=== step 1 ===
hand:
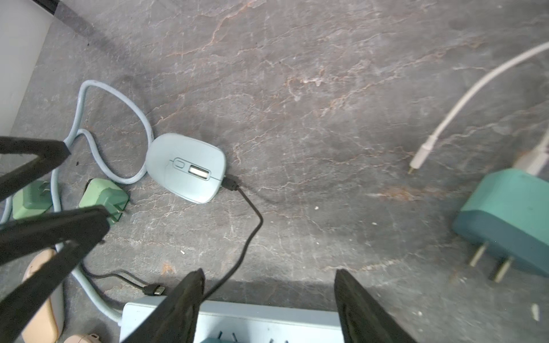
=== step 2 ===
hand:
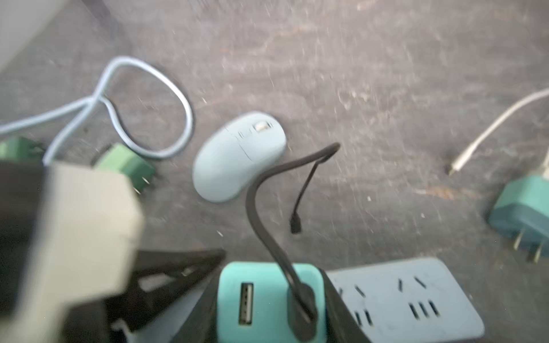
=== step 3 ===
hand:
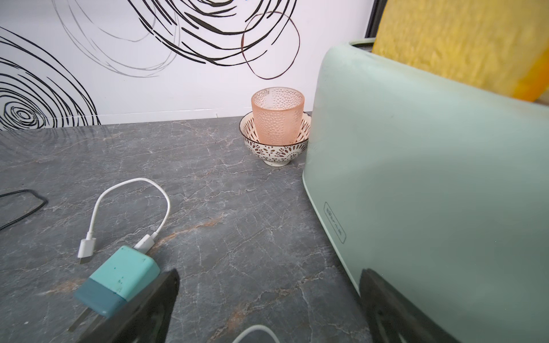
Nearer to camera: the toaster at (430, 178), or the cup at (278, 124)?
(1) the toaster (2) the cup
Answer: 1
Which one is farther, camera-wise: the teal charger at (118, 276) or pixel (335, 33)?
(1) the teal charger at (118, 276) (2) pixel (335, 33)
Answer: 2
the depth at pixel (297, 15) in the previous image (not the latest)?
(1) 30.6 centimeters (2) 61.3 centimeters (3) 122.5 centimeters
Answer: 1
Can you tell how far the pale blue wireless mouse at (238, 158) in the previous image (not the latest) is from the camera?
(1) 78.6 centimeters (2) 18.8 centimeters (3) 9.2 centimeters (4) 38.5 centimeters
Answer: 2
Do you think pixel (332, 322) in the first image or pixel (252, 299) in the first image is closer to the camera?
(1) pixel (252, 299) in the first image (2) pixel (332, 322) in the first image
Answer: 2
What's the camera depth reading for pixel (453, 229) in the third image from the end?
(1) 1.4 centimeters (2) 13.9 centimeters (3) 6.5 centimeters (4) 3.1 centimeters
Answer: 2
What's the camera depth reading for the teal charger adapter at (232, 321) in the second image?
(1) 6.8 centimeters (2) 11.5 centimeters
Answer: 1
